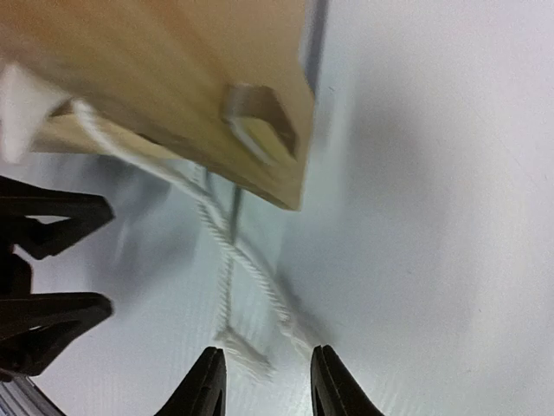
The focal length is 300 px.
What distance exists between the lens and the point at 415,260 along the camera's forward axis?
135 millimetres

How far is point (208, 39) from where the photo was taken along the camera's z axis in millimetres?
70

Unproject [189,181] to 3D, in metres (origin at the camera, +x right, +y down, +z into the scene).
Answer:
(-0.050, -0.017, 0.178)

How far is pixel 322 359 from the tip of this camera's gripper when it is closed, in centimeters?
2.1

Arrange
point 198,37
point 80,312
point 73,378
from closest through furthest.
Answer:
point 198,37
point 80,312
point 73,378

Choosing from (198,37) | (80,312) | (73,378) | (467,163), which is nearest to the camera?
(198,37)

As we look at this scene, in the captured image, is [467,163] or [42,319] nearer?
[42,319]

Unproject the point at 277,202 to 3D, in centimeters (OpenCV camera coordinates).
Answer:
(0.3, -0.3, 13.6)

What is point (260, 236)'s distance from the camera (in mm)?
161

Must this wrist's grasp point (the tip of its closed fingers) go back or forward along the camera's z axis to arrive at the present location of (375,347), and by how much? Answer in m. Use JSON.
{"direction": "forward", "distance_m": 0.041}

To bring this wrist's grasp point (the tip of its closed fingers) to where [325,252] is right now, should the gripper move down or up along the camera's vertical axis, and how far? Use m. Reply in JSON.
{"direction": "up", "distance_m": 0.030}

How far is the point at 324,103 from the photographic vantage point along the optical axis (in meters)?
0.16

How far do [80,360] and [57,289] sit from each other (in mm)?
65

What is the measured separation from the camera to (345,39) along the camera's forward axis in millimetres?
164

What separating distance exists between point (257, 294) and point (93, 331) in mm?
141

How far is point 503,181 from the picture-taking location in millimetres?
126

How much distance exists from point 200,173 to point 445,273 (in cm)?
15.0

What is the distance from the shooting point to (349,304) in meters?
0.14

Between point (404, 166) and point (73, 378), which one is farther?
point (73, 378)

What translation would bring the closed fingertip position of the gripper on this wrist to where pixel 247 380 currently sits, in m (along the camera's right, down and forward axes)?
(-0.013, 0.046, 0.057)

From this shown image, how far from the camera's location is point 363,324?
0.14 meters

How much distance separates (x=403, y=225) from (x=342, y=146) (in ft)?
0.17

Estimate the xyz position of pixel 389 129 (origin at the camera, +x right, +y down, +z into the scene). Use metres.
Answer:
(0.064, -0.043, 0.149)

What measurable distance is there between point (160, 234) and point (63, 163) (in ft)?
0.46

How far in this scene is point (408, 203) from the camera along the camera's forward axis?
5.54 inches

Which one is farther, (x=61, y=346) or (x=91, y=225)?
(x=91, y=225)

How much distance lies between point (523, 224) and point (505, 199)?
0.02m
